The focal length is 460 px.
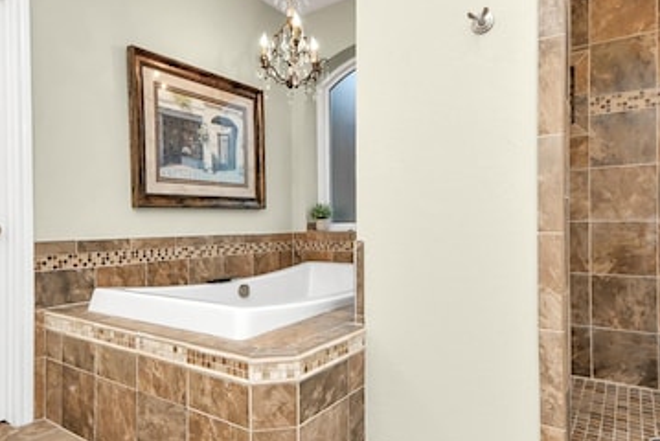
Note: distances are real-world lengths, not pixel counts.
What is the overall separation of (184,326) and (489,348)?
1101mm

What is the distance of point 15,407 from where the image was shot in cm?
200

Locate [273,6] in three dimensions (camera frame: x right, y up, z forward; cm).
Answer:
(-43, 161, 347)

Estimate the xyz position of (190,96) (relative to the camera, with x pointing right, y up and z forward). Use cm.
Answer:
(-85, 75, 279)

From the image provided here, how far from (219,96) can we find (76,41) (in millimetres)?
913

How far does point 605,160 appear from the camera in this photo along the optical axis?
8.38 feet

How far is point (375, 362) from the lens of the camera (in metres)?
1.73

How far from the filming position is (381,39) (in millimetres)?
1713

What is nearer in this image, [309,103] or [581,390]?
[581,390]

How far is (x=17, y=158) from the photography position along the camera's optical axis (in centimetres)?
201

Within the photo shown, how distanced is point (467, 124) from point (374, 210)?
447 mm

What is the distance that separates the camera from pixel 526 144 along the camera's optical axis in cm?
144

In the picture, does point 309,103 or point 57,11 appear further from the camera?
point 309,103

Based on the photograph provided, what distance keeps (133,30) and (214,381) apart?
2.00 meters

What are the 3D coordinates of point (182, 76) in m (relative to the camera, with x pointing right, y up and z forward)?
(-0.88, 0.86, 2.74)

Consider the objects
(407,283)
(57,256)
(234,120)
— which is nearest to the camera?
(407,283)

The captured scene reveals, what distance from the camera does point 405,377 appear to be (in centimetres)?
166

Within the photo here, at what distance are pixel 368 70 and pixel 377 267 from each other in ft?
2.42

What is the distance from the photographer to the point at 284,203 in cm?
357

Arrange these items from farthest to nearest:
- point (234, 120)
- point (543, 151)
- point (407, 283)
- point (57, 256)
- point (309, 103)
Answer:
1. point (309, 103)
2. point (234, 120)
3. point (57, 256)
4. point (407, 283)
5. point (543, 151)

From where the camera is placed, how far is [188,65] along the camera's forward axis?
2779 millimetres

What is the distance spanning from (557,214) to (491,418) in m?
0.68
